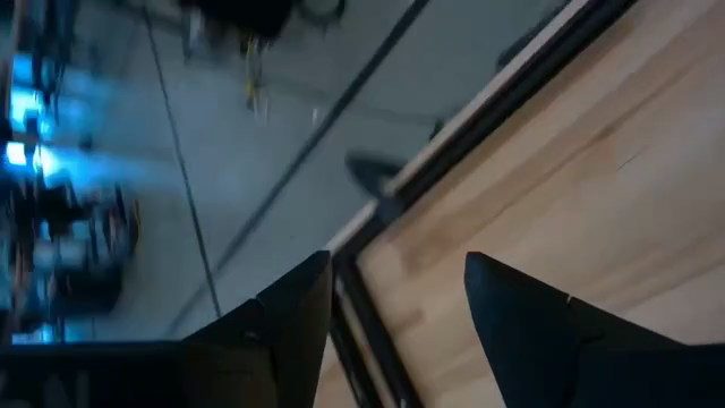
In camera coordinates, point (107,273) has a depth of 3.64 m.
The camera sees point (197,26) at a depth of 2.83 m.
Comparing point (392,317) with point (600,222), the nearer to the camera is point (600,222).
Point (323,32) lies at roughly 1.89 m from the camera.
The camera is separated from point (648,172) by 0.27 m.
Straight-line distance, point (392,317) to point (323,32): 1.82 m.
